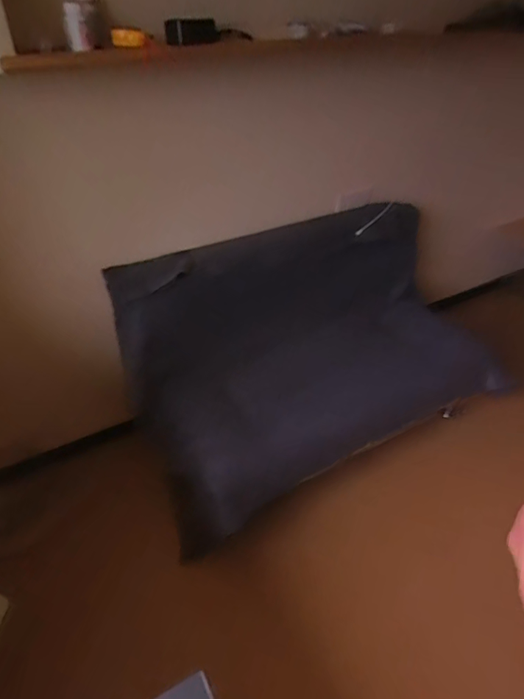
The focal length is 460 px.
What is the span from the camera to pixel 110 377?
1.93 meters

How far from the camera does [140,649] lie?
1884 millimetres

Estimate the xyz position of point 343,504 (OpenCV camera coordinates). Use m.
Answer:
(0.338, 0.645, 1.895)

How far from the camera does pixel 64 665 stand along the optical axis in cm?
177.6

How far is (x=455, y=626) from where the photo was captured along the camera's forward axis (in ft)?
5.94

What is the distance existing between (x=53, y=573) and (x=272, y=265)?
4.928 feet

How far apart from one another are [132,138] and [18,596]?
5.654ft

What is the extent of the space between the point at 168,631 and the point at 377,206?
2010mm

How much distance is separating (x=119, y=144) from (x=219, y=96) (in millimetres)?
385

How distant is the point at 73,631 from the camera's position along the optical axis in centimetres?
181.6

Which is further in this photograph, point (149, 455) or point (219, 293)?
point (149, 455)

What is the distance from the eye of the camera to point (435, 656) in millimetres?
1831

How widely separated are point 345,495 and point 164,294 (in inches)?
43.27

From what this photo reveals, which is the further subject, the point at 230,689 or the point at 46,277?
the point at 230,689

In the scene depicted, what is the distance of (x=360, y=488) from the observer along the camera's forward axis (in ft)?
6.10

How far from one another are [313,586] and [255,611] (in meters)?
0.28

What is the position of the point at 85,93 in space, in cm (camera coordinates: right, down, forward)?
(-48.0, -69.7, 124.1)

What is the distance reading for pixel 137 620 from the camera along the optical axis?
1904 millimetres

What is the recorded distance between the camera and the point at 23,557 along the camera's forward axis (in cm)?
175.7

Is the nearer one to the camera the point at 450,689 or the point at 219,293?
the point at 219,293

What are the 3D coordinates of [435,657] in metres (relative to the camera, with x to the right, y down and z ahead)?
(0.697, 1.238, 1.830)
